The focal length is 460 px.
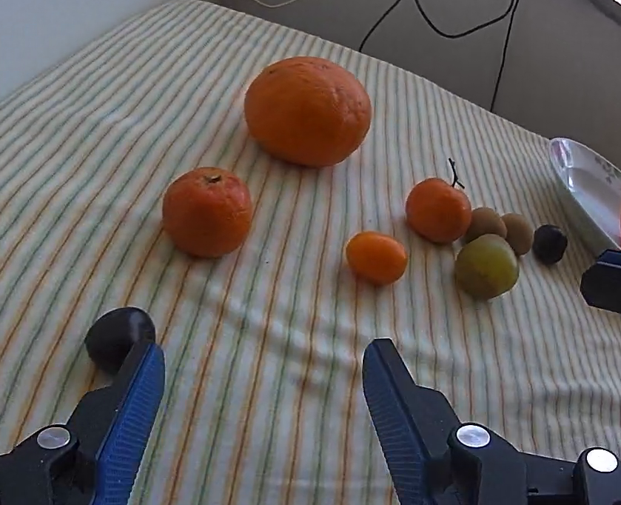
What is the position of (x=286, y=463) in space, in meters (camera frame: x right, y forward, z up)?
(-0.007, 0.139, -0.070)

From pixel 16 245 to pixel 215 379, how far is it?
98 millimetres

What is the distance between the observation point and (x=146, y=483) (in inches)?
4.75

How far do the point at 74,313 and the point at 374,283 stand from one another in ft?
0.431

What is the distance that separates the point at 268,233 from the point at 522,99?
0.552m

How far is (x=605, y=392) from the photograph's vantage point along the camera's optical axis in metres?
0.204

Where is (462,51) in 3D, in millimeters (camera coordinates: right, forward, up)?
(218, 564, 274)

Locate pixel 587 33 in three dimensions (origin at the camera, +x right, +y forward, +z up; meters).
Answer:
(0.402, 0.503, 0.299)

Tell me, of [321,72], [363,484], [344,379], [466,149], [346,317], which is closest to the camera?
[363,484]

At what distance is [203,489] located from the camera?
125mm

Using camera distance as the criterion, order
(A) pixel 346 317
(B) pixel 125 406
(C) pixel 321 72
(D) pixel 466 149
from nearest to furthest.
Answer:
1. (B) pixel 125 406
2. (A) pixel 346 317
3. (C) pixel 321 72
4. (D) pixel 466 149

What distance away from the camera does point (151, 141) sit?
227 millimetres

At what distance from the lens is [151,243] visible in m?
0.183

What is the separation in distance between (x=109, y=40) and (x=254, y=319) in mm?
258

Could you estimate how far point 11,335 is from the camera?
0.134 metres

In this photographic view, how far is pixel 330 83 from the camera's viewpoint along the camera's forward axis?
8.99 inches

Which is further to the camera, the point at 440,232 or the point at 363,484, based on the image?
the point at 440,232

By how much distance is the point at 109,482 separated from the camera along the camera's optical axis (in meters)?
0.065

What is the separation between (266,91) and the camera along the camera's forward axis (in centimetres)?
22.9

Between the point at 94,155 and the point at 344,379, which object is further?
the point at 94,155

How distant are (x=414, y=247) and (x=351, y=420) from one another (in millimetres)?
108

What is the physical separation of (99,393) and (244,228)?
110 mm

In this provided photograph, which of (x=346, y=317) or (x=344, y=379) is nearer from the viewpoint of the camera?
(x=344, y=379)
